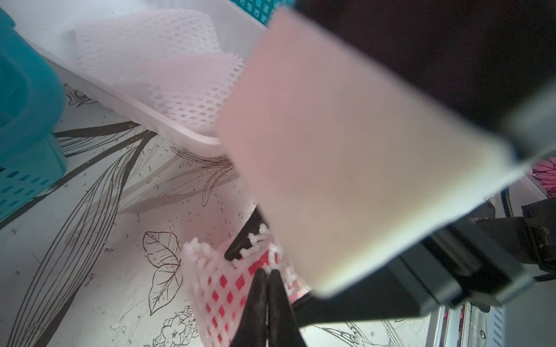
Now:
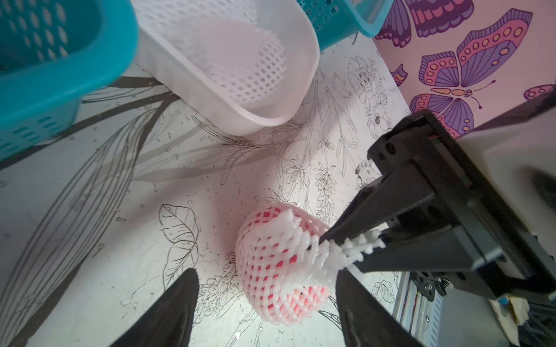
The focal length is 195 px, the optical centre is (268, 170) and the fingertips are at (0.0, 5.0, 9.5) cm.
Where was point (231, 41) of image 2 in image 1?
[186, 74]
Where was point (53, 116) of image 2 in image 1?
[31, 173]
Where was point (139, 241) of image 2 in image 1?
[125, 268]
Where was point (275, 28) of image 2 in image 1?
[237, 47]
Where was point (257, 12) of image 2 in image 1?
[218, 39]
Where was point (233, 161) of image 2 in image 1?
[213, 182]
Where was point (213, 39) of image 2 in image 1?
[170, 77]
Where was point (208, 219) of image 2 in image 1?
[191, 241]
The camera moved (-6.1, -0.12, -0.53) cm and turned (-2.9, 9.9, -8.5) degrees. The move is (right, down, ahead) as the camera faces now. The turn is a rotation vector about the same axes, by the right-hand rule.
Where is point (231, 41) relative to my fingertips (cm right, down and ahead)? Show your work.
Match in image 1: (186, 74)
Lens distortion: small
Without the rotation = (186, 74) rotated by (2.9, -9.9, 8.5) degrees = (158, 37)
Parallax in x = 158 - 231 = -73 px
Pixels from centre = 158 - 268 = -110 px
Depth = (focal length * move right - pixels from centre * move ahead) / parallax = (195 * (-6.1) - (-110) * (-0.53)) / (-73) = (-1189.5 - 58.3) / (-73) = -1247.8 / (-73) = 17.1 cm
Right of the camera ~ -3.3 cm
Down from the camera ~ -10.6 cm
Offset = (right, down, depth) - fingertips = (-3.3, -10.6, 17.1) - (0.0, 5.0, 9.5) = (-3.3, -15.6, 7.6) cm
Is that point where the fingertips would close? no
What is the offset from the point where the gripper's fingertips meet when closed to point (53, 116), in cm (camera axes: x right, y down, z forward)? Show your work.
Match in image 1: (31, 173)
Lens distortion: small
Without the rotation = (31, 173) rotated by (2.9, -9.9, 8.5) degrees = (-74, 114)
Parallax in x = -74 - 53 = -127 px
Pixels from centre = -74 - 268 = -342 px
Depth = (focal length * move right - pixels from centre * move ahead) / parallax = (195 * (-6.1) - (-342) * (-0.53)) / (-127) = (-1189.5 - 181.26) / (-127) = -1370.76 / (-127) = 10.8 cm
Right of the camera ~ -12.0 cm
Down from the camera ~ -2.8 cm
Offset = (right, down, depth) - fingertips = (-12.0, -2.8, 10.8) - (0.0, 5.0, 9.5) = (-12.0, -7.8, 1.3) cm
Is that point where the fingertips would close? no
